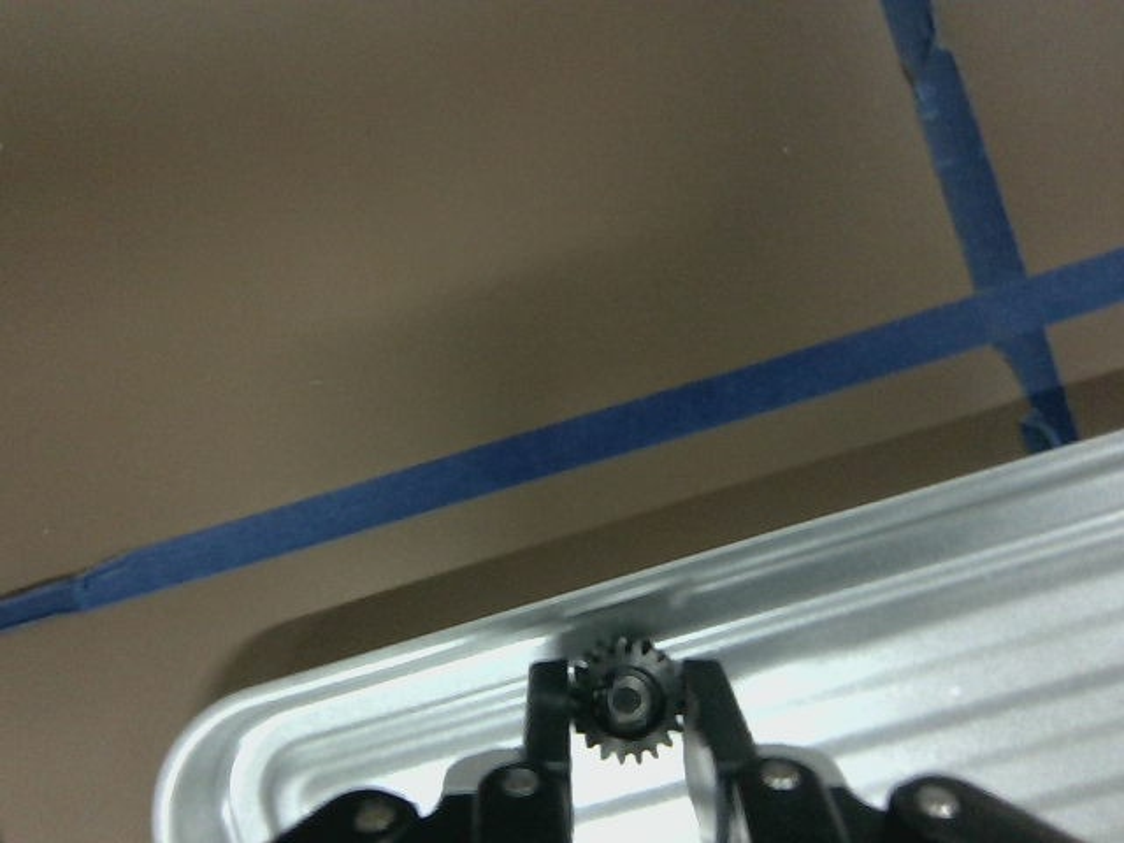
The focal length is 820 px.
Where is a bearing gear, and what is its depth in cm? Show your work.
Pixel: (626, 684)
Endpoints: (626, 638), (626, 757)
Size in pixels = 757 − 638 = 119 px
True size ≈ 2.0 cm
Depth = focal length × true size / size in pixels = 820 × 2.0 / 119 = 13.8 cm
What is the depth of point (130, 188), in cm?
17.9
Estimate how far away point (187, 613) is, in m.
0.18
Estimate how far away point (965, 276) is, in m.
0.16
